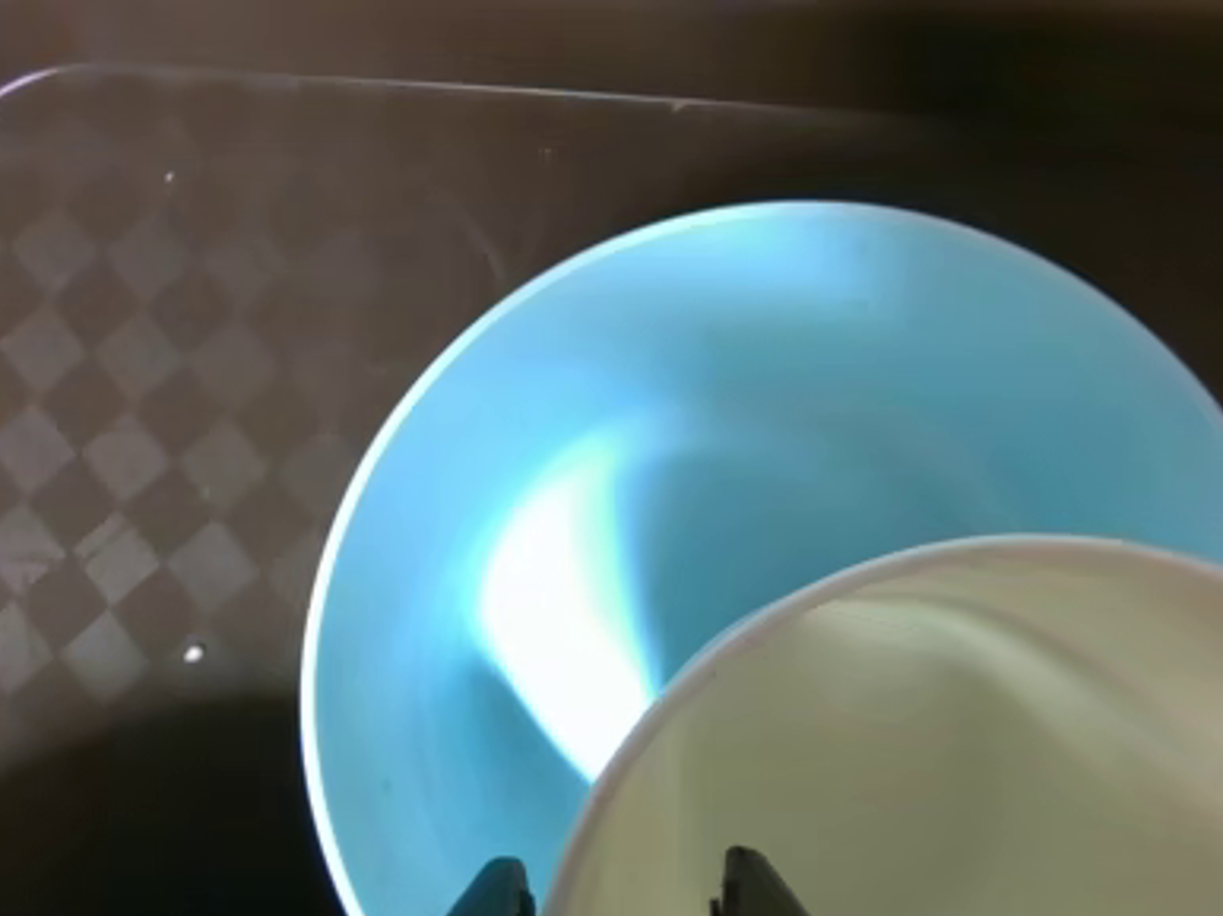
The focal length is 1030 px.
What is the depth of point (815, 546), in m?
0.167
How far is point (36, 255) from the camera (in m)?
0.181
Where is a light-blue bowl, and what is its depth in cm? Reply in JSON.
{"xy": [809, 385], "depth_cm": 15.2}
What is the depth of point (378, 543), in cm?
13.5
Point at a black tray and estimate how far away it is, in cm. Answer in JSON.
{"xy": [245, 179], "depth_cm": 17.8}
